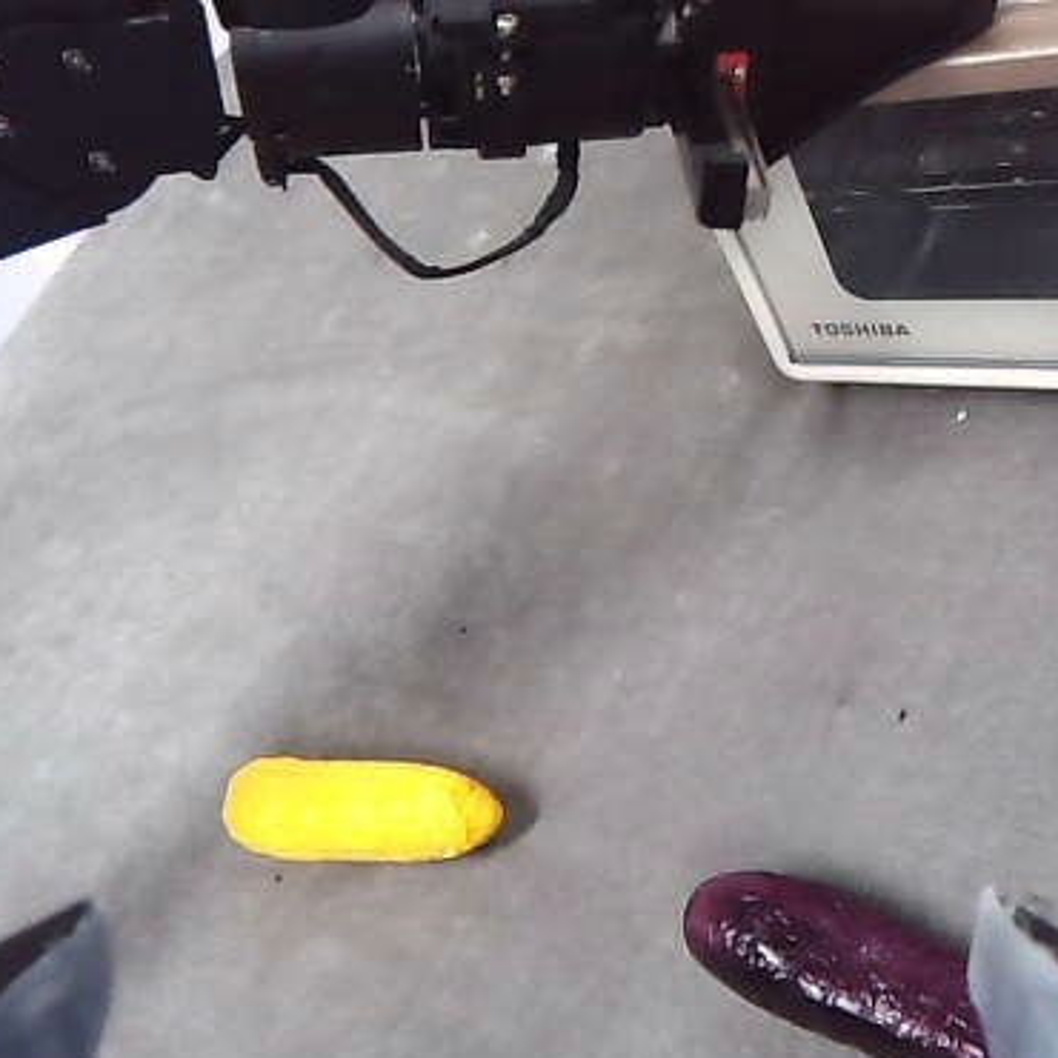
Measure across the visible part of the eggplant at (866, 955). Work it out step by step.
True span ~ 4.5 cm
Opposite edges: (830, 1037), (888, 906)
Apparent span = sqrt((888 - 830)**2 + (1037 - 906)**2) = 143 px
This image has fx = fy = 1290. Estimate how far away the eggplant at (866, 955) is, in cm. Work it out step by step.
Depth = focal length * true span / apparent span = 1290 * 4.5 / 143 = 40.6 cm
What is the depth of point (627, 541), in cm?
58.0
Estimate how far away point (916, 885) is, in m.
0.438
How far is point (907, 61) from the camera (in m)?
0.350
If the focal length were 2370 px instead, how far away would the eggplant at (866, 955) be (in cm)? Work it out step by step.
Depth = focal length * true span / apparent span = 2370 * 4.5 / 143 = 74.6 cm
